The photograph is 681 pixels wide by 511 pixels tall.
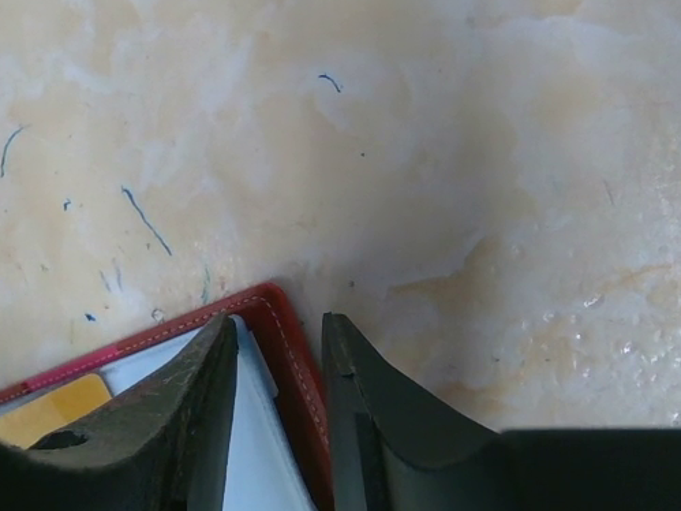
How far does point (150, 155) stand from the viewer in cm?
16.2

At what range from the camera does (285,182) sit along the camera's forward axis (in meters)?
0.151

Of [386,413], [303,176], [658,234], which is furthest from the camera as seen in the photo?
[303,176]

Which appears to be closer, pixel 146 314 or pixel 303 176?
pixel 303 176

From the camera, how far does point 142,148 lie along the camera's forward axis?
162 millimetres

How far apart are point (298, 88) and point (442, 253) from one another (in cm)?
5.4

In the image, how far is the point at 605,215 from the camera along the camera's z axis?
0.130 m

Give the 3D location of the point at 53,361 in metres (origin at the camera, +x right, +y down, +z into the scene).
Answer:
(-0.094, 0.035, 0.187)

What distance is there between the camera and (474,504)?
0.045 metres

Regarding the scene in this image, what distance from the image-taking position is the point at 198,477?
88 mm

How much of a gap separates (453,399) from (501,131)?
65 millimetres

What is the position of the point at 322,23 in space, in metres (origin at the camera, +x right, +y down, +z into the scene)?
(-0.004, -0.056, 0.141)

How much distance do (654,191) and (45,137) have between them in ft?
0.535

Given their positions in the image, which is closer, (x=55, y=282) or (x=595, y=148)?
(x=595, y=148)

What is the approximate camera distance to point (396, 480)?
5.8cm

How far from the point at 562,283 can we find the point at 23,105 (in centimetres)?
16.0

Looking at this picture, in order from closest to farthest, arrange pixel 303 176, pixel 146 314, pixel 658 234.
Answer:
pixel 658 234 < pixel 303 176 < pixel 146 314

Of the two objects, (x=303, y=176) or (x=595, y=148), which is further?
(x=303, y=176)

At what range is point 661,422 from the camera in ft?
0.440

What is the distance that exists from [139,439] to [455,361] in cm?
9.1

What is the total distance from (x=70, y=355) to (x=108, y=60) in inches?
3.67

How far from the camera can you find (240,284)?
160 millimetres

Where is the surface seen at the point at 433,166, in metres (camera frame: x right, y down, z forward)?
(0.021, -0.021, 0.139)
